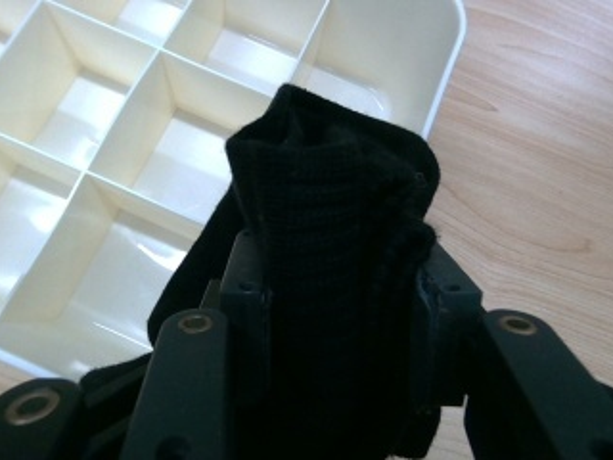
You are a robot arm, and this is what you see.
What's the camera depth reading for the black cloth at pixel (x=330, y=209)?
Somewhere near 0.078 m.
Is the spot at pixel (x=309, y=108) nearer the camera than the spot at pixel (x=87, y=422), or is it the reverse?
The spot at pixel (x=87, y=422) is in front.
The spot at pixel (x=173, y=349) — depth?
I'd estimate 0.064 m.
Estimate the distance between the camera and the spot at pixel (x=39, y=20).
0.179 m, roughly.
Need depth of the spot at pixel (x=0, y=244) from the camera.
The depth is 0.195 m.
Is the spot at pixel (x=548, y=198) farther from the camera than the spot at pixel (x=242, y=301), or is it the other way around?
The spot at pixel (x=548, y=198) sits farther back.
